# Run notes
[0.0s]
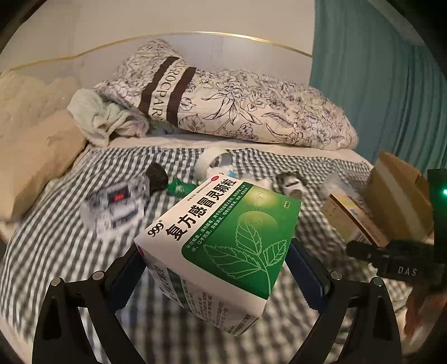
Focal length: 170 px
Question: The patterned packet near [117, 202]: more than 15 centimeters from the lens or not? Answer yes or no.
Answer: Yes

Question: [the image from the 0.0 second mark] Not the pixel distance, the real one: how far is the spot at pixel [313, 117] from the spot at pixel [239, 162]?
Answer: ~44.1 centimeters

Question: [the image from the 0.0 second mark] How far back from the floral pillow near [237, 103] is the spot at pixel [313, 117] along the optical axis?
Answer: ~9.8 centimeters

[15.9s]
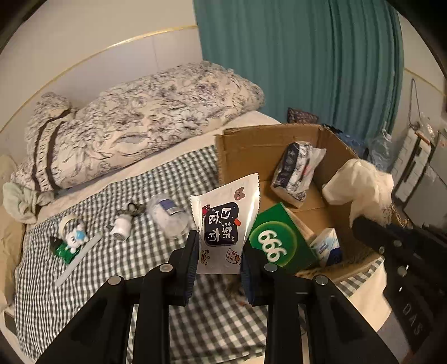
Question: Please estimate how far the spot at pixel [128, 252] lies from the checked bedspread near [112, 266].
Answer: ~5.2 centimeters

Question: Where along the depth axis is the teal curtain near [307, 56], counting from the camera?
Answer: ~117.8 centimeters

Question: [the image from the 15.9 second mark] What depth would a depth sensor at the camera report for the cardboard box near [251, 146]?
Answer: ~33.1 centimeters

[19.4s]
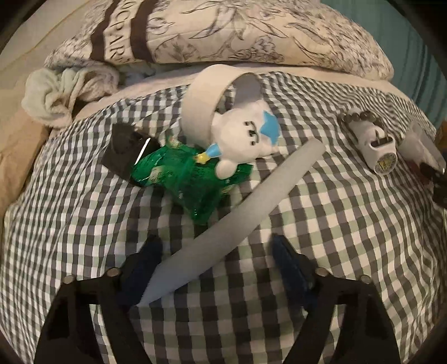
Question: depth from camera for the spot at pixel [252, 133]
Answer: ~11.9 centimeters

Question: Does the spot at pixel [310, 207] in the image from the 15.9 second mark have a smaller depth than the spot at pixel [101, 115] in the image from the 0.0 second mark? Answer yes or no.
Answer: Yes

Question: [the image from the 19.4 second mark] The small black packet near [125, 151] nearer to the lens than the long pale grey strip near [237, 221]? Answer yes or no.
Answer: No

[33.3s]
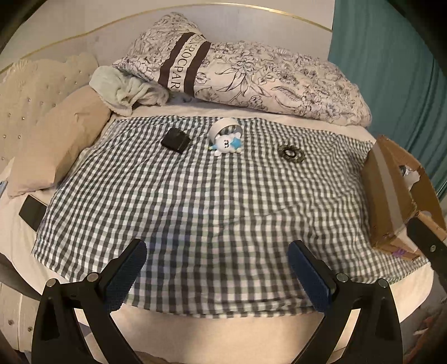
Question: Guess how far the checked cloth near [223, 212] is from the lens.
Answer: ~30.3 centimeters

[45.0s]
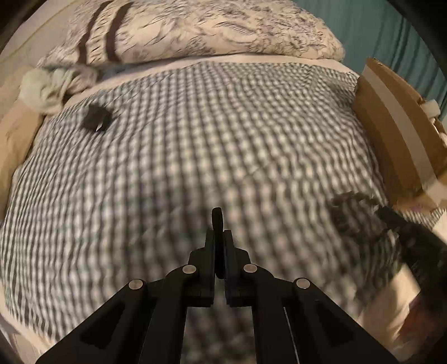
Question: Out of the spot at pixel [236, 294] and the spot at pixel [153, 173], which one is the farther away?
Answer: The spot at pixel [153, 173]

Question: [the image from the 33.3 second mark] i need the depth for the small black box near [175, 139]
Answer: ~40.5 centimeters

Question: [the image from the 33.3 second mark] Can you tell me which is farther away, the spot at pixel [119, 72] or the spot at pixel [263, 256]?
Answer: The spot at pixel [119, 72]

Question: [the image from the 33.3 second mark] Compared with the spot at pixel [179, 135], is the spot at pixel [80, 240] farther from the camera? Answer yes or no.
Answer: No

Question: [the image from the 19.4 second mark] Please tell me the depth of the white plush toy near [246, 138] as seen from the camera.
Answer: ~11.8 centimeters

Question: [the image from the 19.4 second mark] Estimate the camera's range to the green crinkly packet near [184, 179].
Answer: ~12.2 centimeters

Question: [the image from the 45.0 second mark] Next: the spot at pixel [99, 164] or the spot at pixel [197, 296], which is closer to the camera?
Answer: The spot at pixel [197, 296]

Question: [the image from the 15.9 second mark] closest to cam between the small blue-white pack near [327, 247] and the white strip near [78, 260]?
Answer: The small blue-white pack

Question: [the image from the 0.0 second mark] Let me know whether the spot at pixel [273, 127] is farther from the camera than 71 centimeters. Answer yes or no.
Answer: No

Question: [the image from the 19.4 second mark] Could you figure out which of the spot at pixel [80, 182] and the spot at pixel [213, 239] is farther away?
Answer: The spot at pixel [80, 182]

